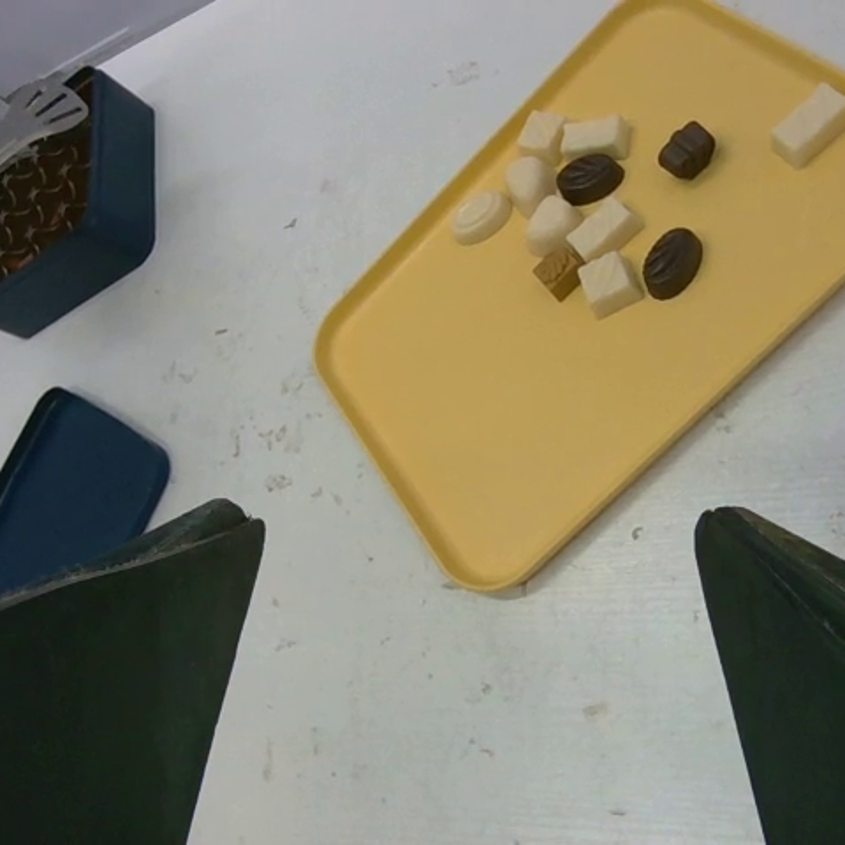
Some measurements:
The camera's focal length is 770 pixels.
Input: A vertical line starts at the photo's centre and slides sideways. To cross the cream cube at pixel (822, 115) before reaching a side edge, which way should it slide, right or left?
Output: Right
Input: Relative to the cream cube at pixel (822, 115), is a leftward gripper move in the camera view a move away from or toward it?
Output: Away from
